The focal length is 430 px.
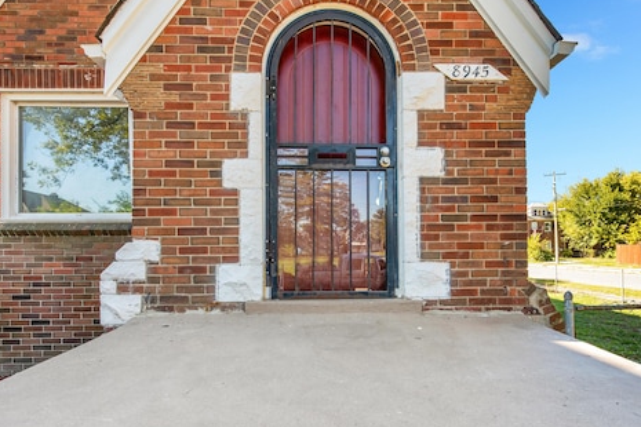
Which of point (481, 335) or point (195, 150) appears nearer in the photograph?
point (481, 335)

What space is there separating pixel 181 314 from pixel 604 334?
321 inches

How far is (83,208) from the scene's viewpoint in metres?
5.39

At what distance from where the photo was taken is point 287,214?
411 centimetres

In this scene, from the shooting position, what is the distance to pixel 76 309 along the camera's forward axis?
4942mm

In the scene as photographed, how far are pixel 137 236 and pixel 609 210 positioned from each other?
176 ft

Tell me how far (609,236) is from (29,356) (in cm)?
5333

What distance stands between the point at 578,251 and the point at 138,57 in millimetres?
57433

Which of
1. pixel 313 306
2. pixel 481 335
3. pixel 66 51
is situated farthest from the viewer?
pixel 66 51

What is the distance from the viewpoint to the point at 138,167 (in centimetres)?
389

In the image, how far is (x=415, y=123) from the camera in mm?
3990

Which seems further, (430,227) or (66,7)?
(66,7)

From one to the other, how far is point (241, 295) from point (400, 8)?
2984 millimetres

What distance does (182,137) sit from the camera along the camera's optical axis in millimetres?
3951

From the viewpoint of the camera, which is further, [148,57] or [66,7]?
[66,7]

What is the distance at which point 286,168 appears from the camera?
4136 millimetres

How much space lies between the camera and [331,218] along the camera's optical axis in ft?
13.6

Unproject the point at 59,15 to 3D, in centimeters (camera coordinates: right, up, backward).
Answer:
(-303, 229, -522)

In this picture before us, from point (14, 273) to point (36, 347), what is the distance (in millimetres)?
891

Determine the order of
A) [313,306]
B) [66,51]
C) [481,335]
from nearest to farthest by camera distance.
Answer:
[481,335] < [313,306] < [66,51]

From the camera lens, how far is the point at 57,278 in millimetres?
4953

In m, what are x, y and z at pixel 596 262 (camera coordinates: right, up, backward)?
(25.95, -4.66, -40.15)

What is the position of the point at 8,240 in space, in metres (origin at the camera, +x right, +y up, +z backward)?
(-3.58, -0.32, -4.98)
